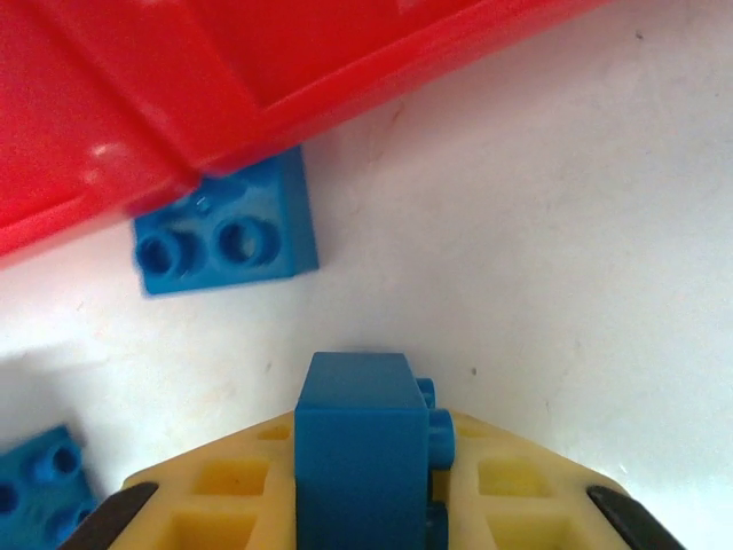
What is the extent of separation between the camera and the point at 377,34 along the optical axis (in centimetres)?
6.0

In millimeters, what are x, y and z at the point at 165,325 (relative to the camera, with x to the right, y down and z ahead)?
(-48, 12, 109)

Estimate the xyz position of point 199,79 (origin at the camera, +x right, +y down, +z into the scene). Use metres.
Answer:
(-0.022, -0.026, 0.060)

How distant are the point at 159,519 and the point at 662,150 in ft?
0.351

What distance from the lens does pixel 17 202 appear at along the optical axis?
71 millimetres

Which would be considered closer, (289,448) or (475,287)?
(289,448)

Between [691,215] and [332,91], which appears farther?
[691,215]

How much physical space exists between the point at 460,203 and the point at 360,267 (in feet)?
0.084

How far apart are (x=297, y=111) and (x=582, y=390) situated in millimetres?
79

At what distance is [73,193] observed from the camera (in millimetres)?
71

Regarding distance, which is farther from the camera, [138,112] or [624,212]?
[624,212]

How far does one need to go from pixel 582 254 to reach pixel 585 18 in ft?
0.154

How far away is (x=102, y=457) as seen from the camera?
0.376 feet

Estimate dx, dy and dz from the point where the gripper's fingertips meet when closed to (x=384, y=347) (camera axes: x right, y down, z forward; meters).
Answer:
(0.003, -0.017, 0.007)

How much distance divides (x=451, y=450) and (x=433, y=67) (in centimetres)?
5.9

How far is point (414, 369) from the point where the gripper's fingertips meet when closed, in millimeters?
17

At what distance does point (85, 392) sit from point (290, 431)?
0.065 m

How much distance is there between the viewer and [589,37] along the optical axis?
0.291 ft

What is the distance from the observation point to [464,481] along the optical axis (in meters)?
0.066

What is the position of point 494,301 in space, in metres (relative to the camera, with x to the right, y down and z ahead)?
(0.028, 0.006, 0.096)

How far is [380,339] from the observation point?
10.1 cm

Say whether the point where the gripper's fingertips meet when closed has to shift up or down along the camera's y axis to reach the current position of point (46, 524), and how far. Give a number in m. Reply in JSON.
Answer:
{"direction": "down", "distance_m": 0.022}

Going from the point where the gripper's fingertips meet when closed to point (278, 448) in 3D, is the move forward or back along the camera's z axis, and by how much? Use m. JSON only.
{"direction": "back", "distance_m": 0.019}

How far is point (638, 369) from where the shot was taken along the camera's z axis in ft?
0.304

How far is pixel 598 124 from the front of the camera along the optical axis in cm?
9.0
